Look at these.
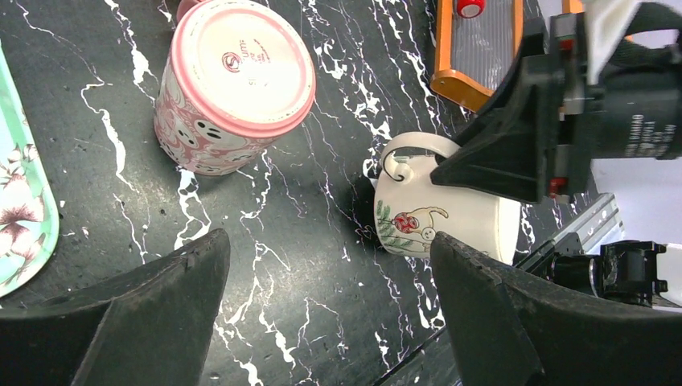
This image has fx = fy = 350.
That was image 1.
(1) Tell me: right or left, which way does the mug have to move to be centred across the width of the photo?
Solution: Right
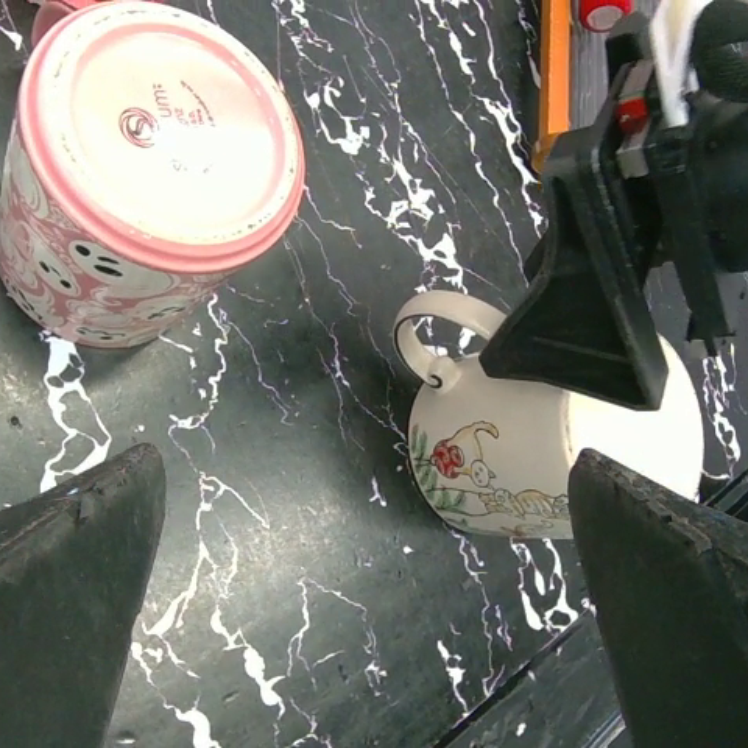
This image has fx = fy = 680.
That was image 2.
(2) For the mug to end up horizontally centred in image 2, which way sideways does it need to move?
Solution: Left
